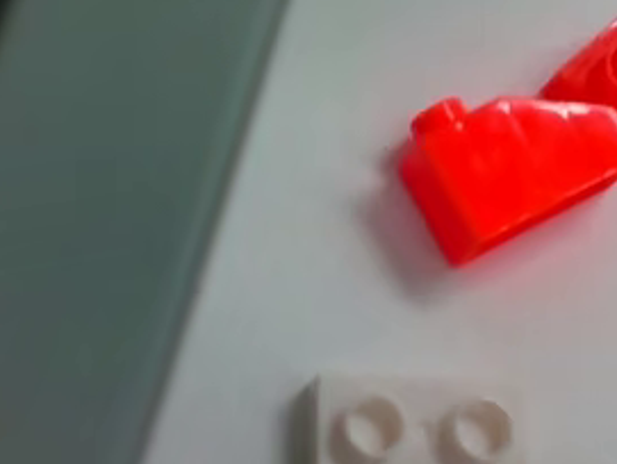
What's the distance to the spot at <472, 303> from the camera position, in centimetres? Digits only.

22.3

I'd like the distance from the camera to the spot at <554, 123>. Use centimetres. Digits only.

21.8

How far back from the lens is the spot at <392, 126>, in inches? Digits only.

9.0

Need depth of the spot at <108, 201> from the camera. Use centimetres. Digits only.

5.5

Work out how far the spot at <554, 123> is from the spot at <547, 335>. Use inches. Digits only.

1.3

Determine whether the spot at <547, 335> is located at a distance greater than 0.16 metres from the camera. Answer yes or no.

Yes.

